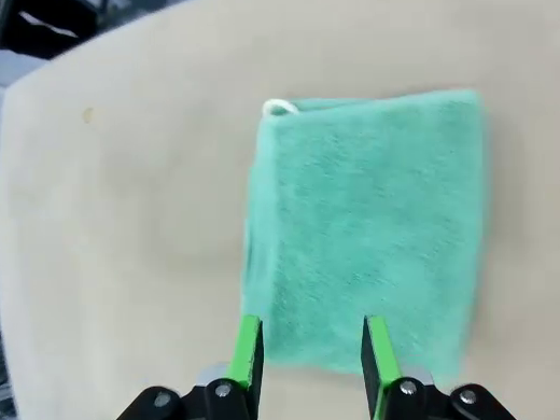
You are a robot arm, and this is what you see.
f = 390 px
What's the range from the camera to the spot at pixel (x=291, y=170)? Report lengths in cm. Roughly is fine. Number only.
29
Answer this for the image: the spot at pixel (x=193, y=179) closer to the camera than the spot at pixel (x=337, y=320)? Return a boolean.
false
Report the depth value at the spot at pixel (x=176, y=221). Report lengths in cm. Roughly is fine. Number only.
35
